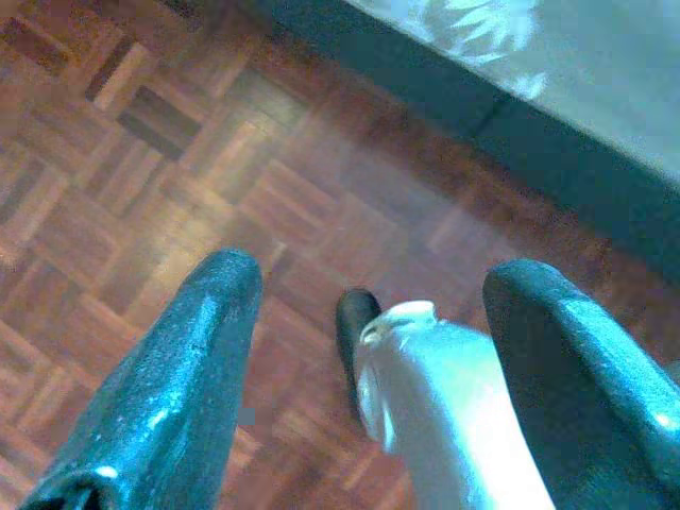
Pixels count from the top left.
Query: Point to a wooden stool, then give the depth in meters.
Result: I can't tell, because I don't see any wooden stool.
Query: how far between the wooden floor near 129,159 and the surface at 614,17
I need it in meters. Roughly is fine.
Result: 0.67 meters
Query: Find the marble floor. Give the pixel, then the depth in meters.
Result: No marble floor in view, so I can't say.
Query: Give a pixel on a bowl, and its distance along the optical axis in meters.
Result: This photo doesn't show any bowl.
